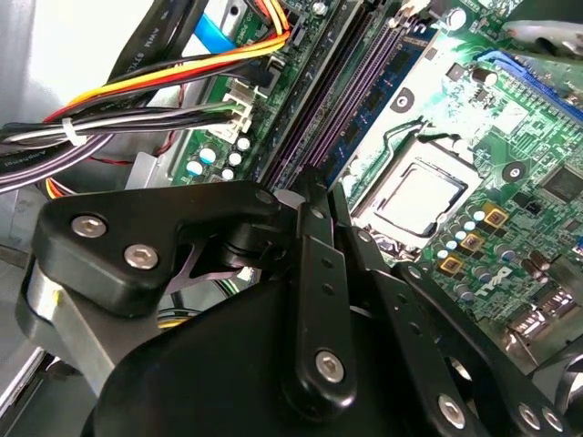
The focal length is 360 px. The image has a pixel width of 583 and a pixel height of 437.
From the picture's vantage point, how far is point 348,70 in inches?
6.19

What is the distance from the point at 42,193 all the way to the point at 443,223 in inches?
7.83

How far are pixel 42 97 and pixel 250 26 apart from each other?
0.118 meters

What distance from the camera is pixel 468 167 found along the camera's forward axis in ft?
0.596

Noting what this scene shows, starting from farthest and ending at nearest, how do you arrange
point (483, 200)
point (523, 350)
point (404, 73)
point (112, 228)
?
point (523, 350), point (483, 200), point (404, 73), point (112, 228)

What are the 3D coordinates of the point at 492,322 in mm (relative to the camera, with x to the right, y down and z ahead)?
(138, 73, 244)

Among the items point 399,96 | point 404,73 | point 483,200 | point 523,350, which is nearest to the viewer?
point 404,73

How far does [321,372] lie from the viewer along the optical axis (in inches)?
2.48

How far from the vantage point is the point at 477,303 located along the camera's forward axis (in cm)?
23.6

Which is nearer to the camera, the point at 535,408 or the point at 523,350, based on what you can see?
the point at 535,408

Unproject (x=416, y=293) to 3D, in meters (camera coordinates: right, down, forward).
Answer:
(0.040, 0.025, 0.115)

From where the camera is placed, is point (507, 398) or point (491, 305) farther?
point (491, 305)

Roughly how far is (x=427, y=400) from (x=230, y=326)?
0.040m

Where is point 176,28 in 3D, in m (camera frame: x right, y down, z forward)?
(-0.035, -0.057, 0.109)

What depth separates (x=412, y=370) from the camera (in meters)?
0.073

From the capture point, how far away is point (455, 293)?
23.0cm

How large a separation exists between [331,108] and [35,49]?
0.147 metres

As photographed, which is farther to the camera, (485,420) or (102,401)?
(485,420)

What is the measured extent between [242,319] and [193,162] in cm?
11.6

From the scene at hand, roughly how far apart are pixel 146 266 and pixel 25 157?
0.086 meters

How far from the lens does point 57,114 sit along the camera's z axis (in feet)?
0.386

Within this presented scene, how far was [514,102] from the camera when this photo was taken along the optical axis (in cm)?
16.9

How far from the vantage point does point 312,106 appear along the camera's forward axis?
0.539 feet
